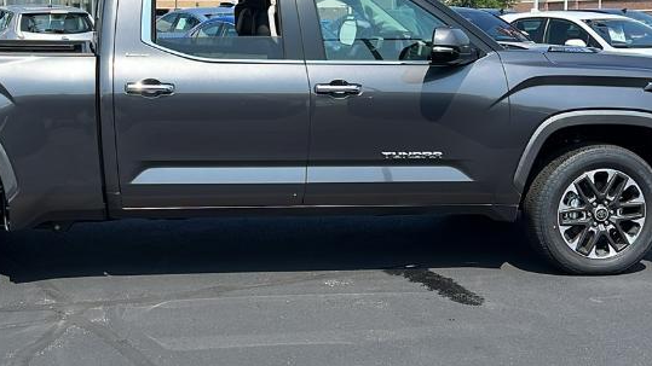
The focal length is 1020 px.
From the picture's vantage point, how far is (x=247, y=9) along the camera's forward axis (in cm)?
621

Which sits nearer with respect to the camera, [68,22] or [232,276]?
[232,276]

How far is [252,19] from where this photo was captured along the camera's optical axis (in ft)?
20.2

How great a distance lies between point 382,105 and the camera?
19.7ft

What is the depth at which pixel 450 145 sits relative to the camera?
6.15 metres

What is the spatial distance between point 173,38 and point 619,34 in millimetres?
11796

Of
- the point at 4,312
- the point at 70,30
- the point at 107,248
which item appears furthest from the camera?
the point at 70,30

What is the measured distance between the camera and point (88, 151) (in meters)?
5.69

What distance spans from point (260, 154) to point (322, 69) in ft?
2.01

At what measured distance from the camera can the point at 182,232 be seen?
24.5ft

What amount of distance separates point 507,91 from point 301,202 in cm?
140

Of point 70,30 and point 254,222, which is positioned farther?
point 70,30

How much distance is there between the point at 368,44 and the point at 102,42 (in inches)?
62.2

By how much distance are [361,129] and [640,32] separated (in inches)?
463

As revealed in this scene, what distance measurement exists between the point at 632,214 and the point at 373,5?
205 cm

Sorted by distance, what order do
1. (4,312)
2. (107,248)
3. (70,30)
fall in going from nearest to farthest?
(4,312) < (107,248) < (70,30)

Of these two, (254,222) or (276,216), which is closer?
(276,216)

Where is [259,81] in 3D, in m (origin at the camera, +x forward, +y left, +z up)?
(5.84, 0.38, 0.59)

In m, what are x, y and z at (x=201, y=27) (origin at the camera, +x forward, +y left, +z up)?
(6.32, 0.78, 0.98)

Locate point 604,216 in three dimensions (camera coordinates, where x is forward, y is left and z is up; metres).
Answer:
(6.45, -1.69, -0.20)

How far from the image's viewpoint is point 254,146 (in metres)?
5.88

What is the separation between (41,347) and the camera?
195 inches

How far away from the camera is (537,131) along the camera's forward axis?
6237 millimetres
